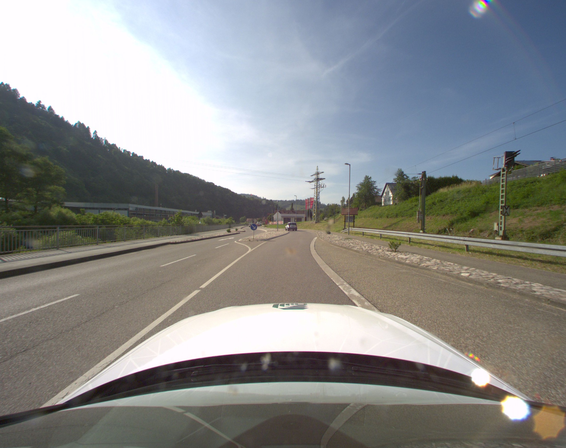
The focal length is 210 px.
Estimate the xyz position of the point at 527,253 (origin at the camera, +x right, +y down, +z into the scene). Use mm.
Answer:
(8920, 1124, 7842)

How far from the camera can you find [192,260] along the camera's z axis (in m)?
8.76

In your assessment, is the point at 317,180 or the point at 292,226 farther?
the point at 317,180

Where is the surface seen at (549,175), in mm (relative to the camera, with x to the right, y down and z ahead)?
(27744, -4950, 22344)

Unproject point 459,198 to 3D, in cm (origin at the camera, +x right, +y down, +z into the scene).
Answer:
(2511, -340, 3081)

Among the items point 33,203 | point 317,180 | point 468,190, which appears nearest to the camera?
point 468,190

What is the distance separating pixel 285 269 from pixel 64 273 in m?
7.12

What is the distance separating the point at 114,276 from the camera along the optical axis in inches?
248

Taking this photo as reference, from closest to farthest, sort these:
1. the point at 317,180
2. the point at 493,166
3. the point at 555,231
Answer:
the point at 555,231 < the point at 493,166 < the point at 317,180

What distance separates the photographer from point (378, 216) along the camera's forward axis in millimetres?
56641

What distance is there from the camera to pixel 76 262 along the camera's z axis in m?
8.77

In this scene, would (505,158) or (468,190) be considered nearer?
(505,158)

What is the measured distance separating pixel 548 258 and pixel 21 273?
17251mm

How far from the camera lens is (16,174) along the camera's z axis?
188 ft

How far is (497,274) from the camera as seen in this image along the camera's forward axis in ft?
18.4

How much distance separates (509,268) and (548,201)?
65.7 ft

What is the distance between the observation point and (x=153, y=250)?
42.3ft

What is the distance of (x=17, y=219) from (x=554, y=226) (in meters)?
67.9

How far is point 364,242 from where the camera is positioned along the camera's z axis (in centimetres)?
1403

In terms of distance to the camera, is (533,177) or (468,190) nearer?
(533,177)

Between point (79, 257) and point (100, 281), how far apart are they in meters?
4.92

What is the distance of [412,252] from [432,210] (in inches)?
1205

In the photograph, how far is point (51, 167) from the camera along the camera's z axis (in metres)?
70.4
